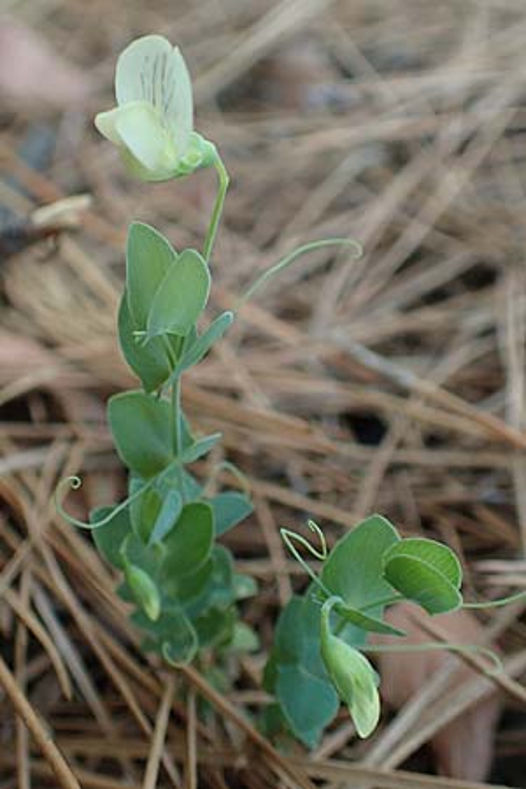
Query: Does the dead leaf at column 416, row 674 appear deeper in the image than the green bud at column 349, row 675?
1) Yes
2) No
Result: 1
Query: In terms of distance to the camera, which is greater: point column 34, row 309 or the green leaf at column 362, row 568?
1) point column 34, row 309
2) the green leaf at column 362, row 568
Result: 1
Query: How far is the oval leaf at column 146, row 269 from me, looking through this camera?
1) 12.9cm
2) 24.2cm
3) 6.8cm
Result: 2
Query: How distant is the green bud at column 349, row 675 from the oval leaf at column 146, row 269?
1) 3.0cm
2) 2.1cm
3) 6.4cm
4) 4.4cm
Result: 3
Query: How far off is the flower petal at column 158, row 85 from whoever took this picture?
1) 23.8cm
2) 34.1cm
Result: 1
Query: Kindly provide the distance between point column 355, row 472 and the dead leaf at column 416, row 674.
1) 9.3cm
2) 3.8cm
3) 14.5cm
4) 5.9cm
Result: 4
